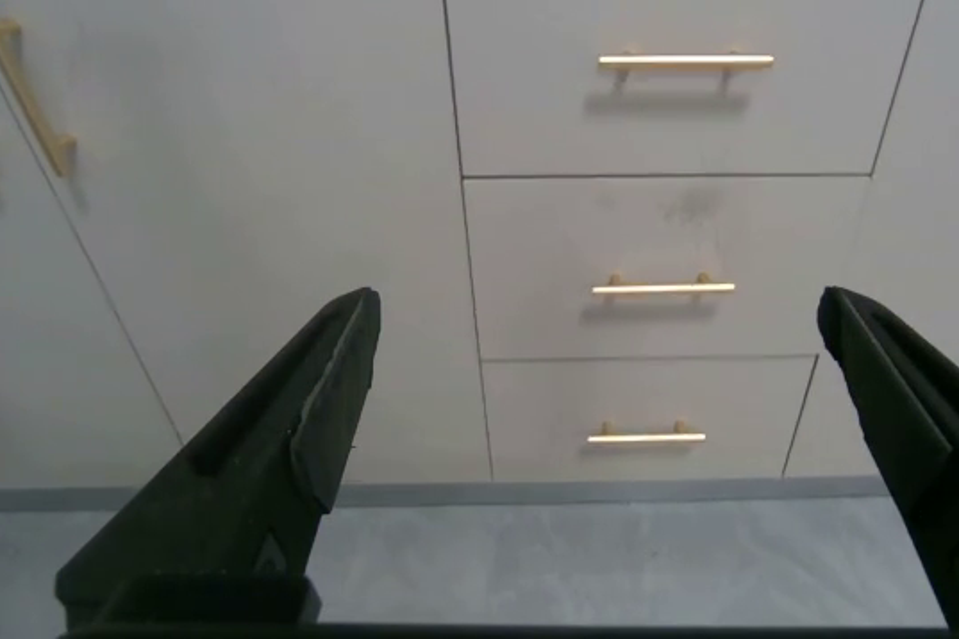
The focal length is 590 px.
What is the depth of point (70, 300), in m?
0.654
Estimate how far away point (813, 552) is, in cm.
81.9
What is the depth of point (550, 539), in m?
0.833
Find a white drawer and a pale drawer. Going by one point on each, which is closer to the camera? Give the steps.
White drawer: at (786, 118), depth ≈ 55.0 cm
Pale drawer: at (734, 398), depth ≈ 75.8 cm
Comparison: 55.0 < 75.8
Answer: white drawer
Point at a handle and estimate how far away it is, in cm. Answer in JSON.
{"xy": [56, 141], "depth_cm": 54.6}
